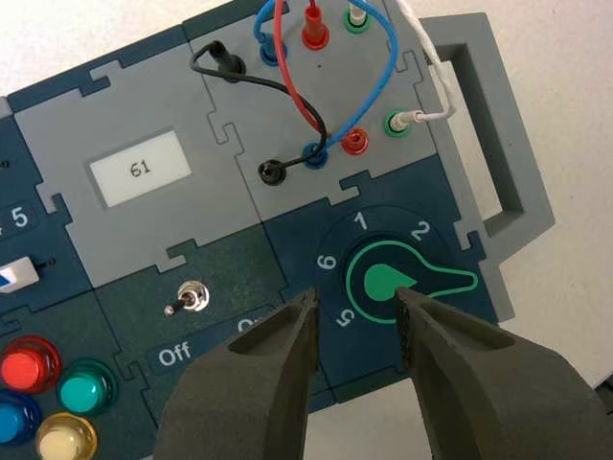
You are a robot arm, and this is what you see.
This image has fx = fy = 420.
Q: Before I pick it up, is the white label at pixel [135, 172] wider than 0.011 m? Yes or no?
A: yes
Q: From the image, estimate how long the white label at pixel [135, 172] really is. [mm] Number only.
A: 49
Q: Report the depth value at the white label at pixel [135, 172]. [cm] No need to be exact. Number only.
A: 22
